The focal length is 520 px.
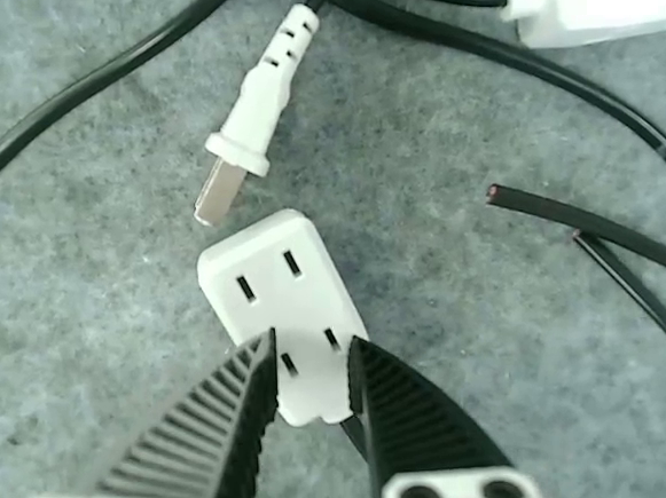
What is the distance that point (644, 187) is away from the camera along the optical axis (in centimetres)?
12.3

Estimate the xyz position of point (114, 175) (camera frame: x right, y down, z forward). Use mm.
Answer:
(-47, -16, 110)

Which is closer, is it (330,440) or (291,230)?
(291,230)

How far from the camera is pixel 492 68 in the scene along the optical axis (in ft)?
0.373

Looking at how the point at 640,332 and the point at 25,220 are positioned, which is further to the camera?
the point at 640,332

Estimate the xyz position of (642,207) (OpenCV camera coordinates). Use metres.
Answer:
(0.072, -0.010, 0.124)

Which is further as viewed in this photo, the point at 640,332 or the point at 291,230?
the point at 640,332

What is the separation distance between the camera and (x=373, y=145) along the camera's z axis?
0.115 m

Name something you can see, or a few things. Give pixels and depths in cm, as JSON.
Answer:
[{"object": "grey carpet-like table cover", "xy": [68, 323], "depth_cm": 11.7}, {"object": "white plastic two-socket outlet block", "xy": [271, 270], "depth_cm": 10.6}]

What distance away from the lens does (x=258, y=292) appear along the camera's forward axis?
10.7cm

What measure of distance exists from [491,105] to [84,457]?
125mm

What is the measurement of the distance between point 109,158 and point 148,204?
12 millimetres

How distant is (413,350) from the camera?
126 mm

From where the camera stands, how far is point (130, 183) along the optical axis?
0.111 meters

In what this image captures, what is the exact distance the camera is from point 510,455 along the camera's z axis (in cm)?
13.6

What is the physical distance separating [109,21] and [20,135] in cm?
3.0

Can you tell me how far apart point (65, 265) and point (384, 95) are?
7.9 centimetres

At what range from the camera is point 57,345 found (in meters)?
0.118
